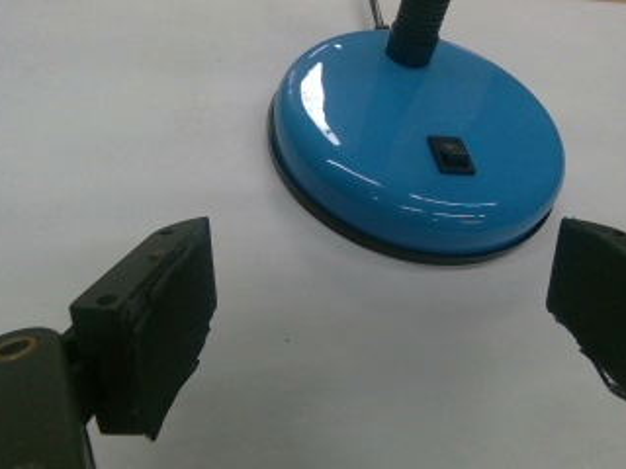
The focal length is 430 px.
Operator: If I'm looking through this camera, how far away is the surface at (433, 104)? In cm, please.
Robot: 19.2 centimetres
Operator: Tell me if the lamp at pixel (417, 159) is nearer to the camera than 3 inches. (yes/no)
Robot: no
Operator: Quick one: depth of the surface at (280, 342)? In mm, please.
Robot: 141 millimetres
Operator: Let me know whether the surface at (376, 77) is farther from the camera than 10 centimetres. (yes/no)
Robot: yes
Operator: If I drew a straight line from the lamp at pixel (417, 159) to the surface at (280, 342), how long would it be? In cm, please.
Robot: 8.9 centimetres
